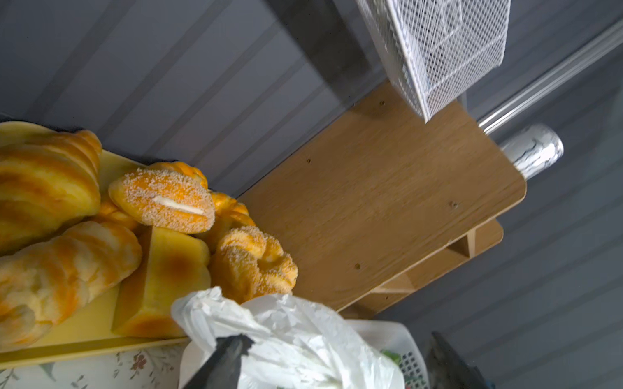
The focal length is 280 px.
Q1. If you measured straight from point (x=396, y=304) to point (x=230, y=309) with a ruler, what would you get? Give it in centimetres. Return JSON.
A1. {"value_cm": 62.3}

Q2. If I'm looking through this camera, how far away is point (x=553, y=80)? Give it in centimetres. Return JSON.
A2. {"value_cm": 60.7}

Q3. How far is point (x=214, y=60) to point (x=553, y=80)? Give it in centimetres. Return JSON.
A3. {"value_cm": 74.6}

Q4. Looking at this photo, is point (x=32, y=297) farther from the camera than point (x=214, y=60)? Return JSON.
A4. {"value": false}

